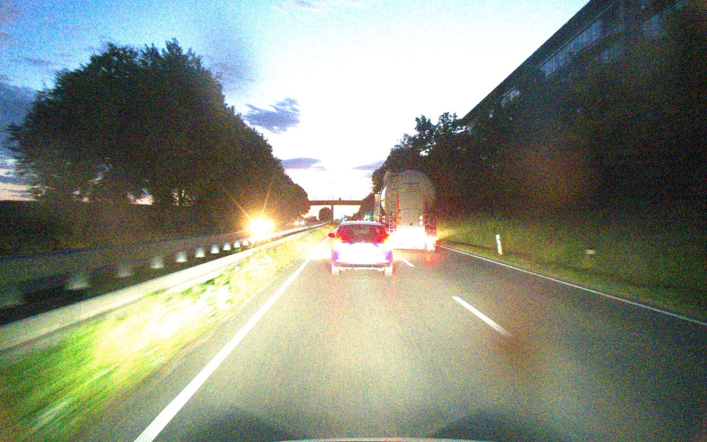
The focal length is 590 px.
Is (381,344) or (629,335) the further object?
(629,335)

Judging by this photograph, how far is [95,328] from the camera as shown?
546cm

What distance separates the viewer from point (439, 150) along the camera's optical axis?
63616mm

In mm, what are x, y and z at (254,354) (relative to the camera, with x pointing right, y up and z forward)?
(-1197, -1488, 6769)

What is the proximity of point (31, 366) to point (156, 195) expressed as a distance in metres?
48.9

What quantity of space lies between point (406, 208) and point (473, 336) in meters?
19.9

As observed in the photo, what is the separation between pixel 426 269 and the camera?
18594 millimetres

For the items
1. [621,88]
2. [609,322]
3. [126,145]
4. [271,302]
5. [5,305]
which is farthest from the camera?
[126,145]

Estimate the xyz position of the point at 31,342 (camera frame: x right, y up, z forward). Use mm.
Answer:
(-2551, -929, 4626)

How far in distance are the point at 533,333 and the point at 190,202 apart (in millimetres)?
61584

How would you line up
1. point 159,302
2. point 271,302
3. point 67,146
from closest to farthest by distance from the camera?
1. point 159,302
2. point 271,302
3. point 67,146

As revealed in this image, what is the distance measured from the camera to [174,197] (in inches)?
2223

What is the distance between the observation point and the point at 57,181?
110ft

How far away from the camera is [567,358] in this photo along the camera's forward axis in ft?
22.4

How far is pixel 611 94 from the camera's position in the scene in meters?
32.9

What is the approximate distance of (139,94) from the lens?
4151 centimetres

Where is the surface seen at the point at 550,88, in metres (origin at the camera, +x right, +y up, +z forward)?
(13.69, 8.75, 42.51)

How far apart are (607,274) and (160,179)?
37.9m

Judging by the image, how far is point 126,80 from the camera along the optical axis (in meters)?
48.1

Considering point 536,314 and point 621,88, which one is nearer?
point 536,314

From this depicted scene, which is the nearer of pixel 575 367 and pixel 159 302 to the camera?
pixel 575 367

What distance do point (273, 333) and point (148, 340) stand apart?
2.33 metres

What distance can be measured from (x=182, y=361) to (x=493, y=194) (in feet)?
214
